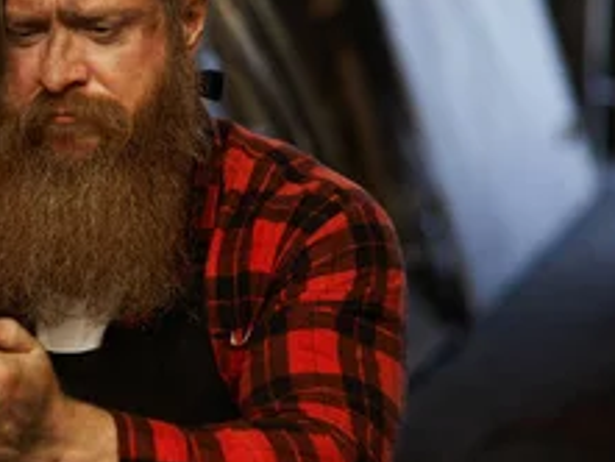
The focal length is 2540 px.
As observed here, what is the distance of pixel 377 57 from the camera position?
8000 millimetres

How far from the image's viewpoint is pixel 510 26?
9464 millimetres

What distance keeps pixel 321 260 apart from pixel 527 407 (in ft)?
14.3

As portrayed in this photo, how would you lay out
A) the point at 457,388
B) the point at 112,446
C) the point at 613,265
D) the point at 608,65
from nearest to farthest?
1. the point at 112,446
2. the point at 457,388
3. the point at 613,265
4. the point at 608,65

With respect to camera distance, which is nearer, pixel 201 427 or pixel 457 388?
pixel 201 427

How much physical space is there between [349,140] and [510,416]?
1.27 metres

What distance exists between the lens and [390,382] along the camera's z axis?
9.29 feet

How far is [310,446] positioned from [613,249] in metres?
6.82

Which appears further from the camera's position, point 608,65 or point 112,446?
point 608,65

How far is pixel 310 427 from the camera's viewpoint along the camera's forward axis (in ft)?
8.92

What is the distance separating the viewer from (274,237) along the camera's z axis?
2.93 metres

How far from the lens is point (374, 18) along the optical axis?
26.1 feet

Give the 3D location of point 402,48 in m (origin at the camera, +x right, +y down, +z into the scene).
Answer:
(0.30, -0.57, 8.01)

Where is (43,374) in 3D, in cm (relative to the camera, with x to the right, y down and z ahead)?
(-26, 14, 245)

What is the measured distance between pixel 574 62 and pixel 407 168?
114 inches

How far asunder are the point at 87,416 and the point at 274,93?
3365mm

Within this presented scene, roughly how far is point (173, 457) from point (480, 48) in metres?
6.45

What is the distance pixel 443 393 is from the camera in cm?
733

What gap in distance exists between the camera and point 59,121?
2917 mm

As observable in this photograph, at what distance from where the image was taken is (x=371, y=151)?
26.1 feet

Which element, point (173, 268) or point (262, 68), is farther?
point (262, 68)

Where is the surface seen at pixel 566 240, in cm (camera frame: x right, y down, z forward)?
(97, 4, 959)

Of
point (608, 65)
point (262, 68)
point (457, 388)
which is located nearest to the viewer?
point (262, 68)
